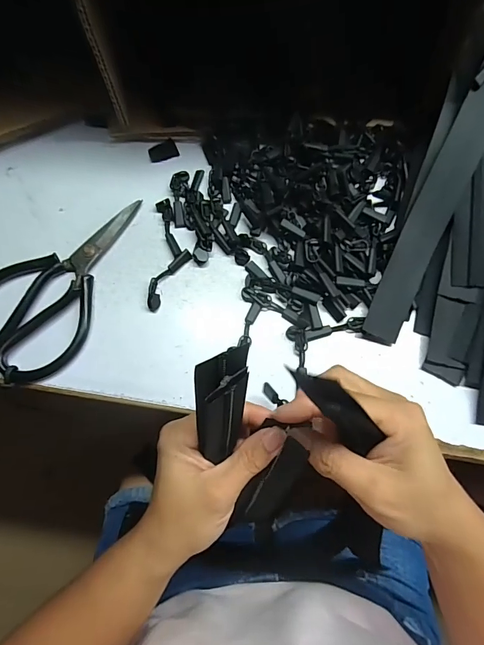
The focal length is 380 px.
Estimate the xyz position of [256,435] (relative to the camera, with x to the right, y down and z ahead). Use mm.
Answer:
(9, 70, 235)

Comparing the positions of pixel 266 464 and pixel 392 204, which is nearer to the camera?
pixel 266 464

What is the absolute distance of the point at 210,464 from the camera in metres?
0.227

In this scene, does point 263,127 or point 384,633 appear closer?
point 384,633

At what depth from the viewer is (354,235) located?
13.02 inches

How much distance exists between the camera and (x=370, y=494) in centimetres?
20.1

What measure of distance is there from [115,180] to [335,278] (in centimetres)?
22.9

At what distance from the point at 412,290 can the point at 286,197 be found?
0.444 feet

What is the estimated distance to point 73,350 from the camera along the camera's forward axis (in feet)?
1.012

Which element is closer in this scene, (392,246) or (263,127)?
(392,246)

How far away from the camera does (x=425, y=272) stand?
0.315m

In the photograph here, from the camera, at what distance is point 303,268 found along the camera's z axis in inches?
12.53

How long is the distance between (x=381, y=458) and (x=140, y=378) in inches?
7.36

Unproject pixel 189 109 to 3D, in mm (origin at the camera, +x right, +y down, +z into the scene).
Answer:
(-50, -204, 364)

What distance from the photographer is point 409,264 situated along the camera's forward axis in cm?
31.5

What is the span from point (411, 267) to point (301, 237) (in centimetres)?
9.4

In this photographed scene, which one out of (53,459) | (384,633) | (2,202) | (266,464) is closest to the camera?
(266,464)

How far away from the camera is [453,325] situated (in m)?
0.310

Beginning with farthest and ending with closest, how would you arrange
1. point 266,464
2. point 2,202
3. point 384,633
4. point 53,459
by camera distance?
point 53,459 → point 2,202 → point 384,633 → point 266,464

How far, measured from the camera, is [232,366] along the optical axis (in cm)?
19.3

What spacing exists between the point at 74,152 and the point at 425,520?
0.416 metres

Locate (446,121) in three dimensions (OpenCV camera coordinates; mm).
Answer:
(169, -166, 313)

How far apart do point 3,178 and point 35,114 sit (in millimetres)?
76
